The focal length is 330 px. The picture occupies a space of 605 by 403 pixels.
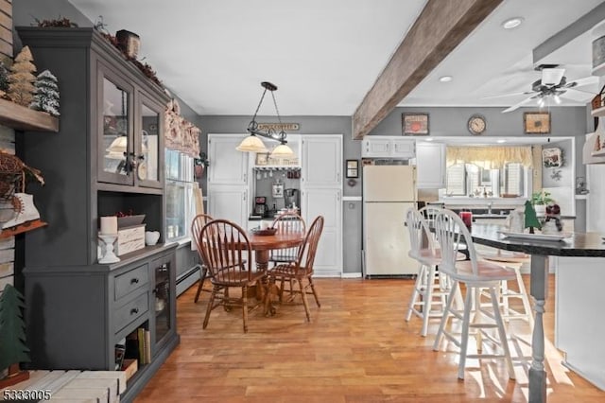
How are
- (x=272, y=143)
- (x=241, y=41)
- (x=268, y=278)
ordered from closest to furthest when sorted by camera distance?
1. (x=241, y=41)
2. (x=268, y=278)
3. (x=272, y=143)

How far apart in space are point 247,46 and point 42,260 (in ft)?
7.03

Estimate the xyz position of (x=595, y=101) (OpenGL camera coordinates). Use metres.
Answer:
(1.88, 0.64, -2.11)

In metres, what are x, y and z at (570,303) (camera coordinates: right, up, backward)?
(1.77, -0.67, -2.17)

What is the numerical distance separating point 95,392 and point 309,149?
398 cm

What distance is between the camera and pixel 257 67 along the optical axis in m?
3.23

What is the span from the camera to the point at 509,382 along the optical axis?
6.80ft

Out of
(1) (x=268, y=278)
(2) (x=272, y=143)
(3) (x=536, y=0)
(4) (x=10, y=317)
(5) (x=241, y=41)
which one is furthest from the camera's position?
(2) (x=272, y=143)

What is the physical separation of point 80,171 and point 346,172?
12.5ft

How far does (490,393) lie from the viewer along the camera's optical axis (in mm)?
1960

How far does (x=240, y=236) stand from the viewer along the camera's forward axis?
10.00 feet

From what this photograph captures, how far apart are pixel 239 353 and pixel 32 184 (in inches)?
67.8

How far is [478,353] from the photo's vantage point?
2477 millimetres

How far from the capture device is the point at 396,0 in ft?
7.00

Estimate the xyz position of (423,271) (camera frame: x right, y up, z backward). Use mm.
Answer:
(1123, -656, -3057)

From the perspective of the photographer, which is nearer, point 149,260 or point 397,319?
point 149,260

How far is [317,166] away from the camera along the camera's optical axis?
16.3ft

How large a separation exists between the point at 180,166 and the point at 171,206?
0.54 meters

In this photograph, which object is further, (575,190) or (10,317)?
(575,190)

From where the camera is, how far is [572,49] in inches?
106

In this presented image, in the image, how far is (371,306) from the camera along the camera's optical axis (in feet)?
11.6

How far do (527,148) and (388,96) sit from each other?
373 centimetres

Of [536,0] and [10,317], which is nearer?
[10,317]
